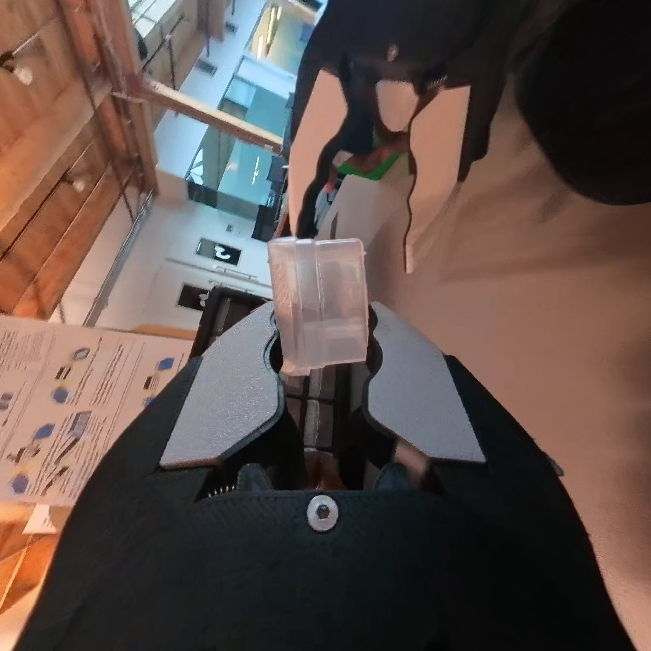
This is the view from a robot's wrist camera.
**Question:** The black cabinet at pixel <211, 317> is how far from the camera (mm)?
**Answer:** Approximately 355 millimetres.

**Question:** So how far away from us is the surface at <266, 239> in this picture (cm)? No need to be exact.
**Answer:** Approximately 335 centimetres.

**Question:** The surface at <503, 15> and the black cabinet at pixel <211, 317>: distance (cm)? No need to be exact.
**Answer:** Approximately 35 centimetres.

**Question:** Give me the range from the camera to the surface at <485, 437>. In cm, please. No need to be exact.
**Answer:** Approximately 7 centimetres.

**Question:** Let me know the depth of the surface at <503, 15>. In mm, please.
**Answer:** Approximately 118 millimetres.

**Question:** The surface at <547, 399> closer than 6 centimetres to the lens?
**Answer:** Nope.

